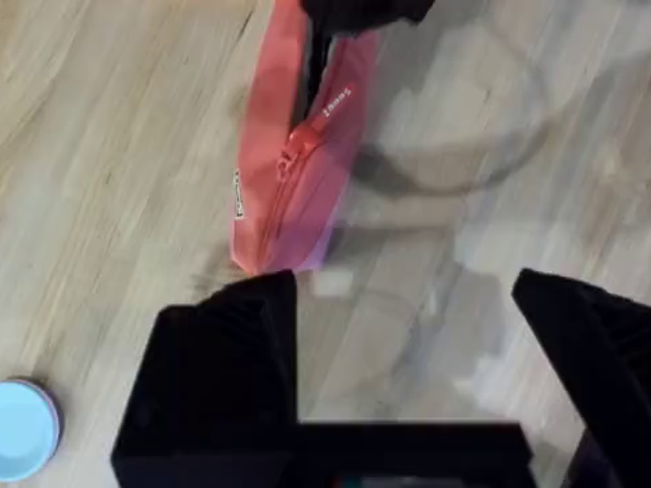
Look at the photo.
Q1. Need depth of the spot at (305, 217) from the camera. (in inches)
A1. 13.5 in

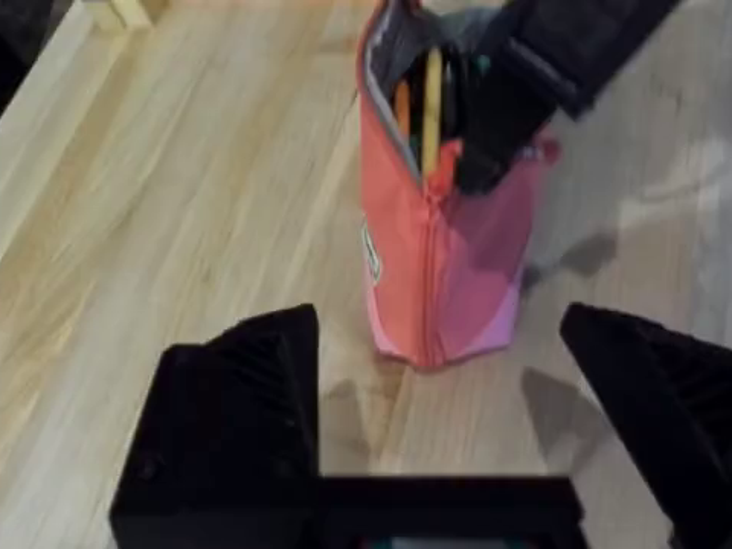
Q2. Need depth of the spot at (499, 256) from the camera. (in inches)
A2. 11.6 in

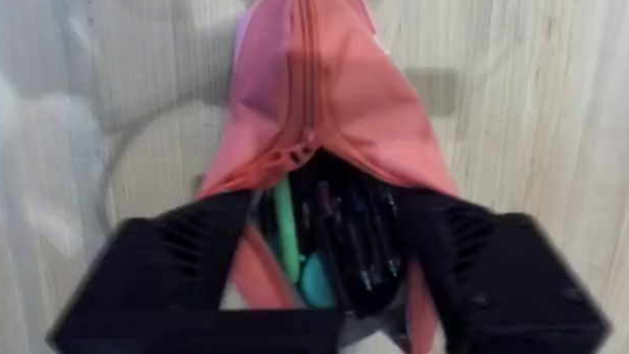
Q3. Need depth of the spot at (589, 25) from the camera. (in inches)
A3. 9.4 in

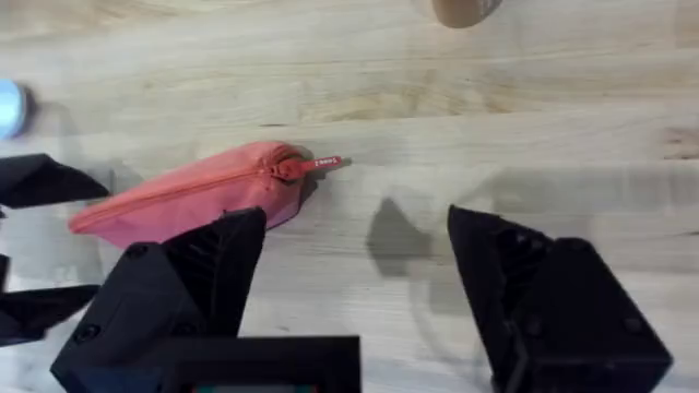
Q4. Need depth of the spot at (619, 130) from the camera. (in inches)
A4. 13.1 in

